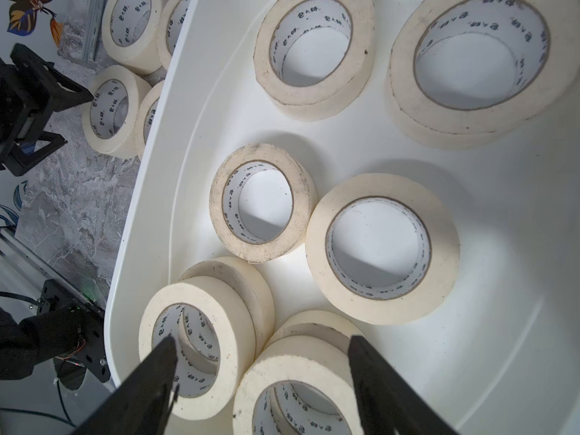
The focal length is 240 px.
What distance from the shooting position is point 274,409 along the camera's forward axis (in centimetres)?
22.9

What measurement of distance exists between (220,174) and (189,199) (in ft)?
0.193

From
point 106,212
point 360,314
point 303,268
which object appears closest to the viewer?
point 360,314

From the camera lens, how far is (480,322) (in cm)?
22.3

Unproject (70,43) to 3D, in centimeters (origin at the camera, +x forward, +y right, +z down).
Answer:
(38.7, -39.1, -28.8)

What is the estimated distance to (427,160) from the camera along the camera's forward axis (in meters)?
0.238

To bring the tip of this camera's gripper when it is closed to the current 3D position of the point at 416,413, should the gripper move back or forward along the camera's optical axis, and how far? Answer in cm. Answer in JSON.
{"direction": "back", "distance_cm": 3.1}

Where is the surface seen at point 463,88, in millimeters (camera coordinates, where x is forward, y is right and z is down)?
(232, 152, -107)

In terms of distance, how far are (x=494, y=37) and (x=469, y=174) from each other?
0.363 ft

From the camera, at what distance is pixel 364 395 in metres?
0.088

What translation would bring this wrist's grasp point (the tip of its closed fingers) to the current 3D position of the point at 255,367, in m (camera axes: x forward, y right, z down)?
(0.107, -0.020, 0.067)

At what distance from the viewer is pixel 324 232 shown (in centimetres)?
22.4

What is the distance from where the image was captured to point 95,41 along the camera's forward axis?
370mm

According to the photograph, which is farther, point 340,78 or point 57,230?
point 57,230

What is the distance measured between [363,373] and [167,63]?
359 mm

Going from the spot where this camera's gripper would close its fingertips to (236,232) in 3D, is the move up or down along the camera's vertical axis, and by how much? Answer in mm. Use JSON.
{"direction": "up", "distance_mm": 34}

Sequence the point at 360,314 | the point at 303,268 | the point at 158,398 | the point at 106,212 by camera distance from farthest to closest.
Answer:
the point at 106,212
the point at 303,268
the point at 360,314
the point at 158,398

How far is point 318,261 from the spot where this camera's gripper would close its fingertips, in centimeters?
13.4

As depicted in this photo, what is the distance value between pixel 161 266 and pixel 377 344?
246mm

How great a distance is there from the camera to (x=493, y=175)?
22.4cm

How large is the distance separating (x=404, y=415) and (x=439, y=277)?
15.8 cm

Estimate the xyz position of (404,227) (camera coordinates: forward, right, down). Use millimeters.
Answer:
(240, 105, 9)

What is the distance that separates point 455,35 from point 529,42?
5.4 cm

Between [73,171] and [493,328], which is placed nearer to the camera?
[493,328]

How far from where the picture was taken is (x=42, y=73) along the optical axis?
0.765ft

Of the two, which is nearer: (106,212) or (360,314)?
(360,314)

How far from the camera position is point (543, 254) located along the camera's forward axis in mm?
216
